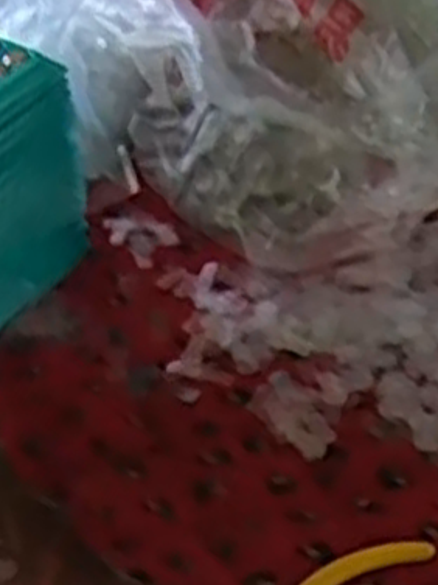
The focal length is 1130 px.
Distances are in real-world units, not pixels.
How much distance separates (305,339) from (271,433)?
0.054m

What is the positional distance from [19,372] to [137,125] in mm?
156

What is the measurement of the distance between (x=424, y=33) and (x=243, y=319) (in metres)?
0.161

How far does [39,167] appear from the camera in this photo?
1.700 ft

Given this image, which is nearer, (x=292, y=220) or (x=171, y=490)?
(x=171, y=490)

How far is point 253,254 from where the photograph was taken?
52.8 cm

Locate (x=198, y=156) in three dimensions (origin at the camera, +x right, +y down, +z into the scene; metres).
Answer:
(-0.009, -0.063, 0.542)

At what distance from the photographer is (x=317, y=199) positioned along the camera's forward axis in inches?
20.83

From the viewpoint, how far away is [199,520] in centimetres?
41.2

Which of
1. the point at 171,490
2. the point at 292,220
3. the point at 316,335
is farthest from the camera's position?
the point at 292,220

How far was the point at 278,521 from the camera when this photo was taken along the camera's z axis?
0.409 meters

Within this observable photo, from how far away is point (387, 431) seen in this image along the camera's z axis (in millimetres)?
441

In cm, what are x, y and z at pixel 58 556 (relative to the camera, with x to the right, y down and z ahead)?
(-5.9, 9.7, 41.4)

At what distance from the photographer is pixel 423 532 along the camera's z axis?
1.300 feet

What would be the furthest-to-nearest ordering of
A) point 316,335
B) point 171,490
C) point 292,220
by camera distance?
point 292,220 → point 316,335 → point 171,490

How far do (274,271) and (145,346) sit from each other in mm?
73

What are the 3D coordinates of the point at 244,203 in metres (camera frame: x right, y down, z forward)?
(0.012, -0.041, 0.533)

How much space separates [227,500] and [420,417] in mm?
86

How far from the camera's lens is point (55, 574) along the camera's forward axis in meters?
0.408

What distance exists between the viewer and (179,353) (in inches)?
19.24

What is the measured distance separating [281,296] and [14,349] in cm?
12.0

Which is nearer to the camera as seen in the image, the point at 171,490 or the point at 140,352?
the point at 171,490
